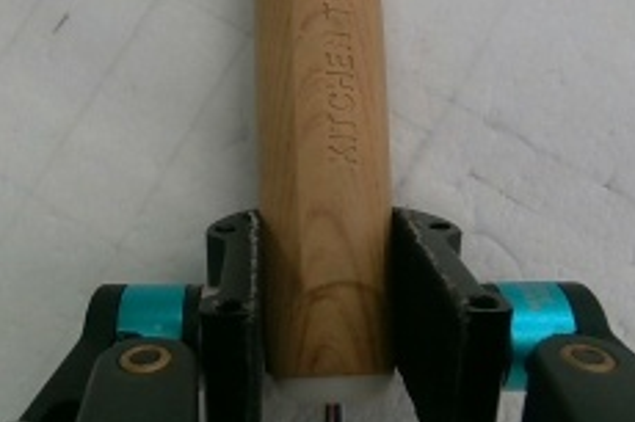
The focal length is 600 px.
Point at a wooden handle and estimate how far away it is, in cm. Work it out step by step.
Position in the image: (318, 15)
Edges: (261, 144), (388, 140)
Span in the image = sqrt((388 - 261)^2 + (144 - 140)^2) = 127 px
Actual span: about 1.9 cm
Depth = focal length * actual span / span in the image = 600 * 1.9 / 127 = 9.0 cm
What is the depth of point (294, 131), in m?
0.09
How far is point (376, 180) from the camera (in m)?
0.09
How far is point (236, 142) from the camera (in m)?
0.11
